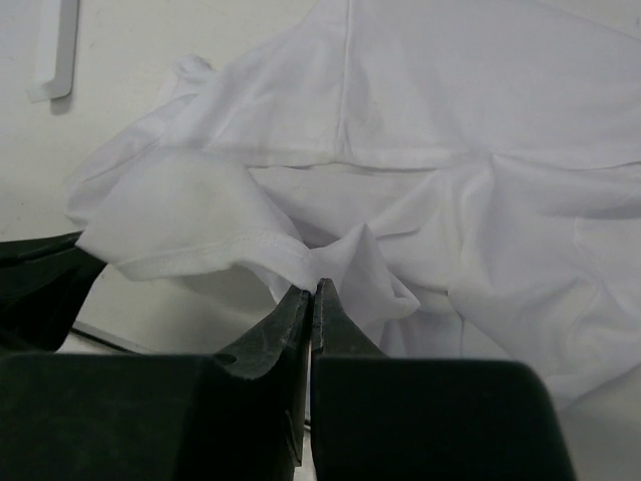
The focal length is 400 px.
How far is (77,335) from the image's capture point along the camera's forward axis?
361 mm

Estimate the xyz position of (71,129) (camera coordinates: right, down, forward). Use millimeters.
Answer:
(-257, -115, 410)

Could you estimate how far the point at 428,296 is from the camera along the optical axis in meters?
0.28

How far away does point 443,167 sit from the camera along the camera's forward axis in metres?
0.29

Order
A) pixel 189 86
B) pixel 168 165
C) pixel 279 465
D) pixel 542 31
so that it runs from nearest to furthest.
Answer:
pixel 279 465
pixel 168 165
pixel 542 31
pixel 189 86

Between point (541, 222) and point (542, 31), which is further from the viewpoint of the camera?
point (542, 31)

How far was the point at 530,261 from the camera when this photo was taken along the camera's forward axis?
10.09 inches

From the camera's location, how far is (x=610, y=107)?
0.26 meters

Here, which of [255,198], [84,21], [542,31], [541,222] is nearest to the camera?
[255,198]

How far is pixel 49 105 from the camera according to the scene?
1.401 feet

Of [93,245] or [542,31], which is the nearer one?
[93,245]

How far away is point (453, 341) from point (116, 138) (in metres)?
0.33

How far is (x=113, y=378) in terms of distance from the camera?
0.108 feet

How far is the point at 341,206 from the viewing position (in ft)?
1.00

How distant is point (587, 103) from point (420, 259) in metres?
0.16

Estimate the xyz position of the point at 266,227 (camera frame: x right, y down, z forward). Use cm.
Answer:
(-2.7, -0.6, 20.0)

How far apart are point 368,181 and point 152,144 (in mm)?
195

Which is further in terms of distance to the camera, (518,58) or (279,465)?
(518,58)

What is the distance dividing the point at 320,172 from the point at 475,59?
0.479ft

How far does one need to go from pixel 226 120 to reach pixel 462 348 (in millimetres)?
270

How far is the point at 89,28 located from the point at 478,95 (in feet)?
1.36

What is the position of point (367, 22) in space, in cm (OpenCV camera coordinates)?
(4.0, -18.4, 32.8)

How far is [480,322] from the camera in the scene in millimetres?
257
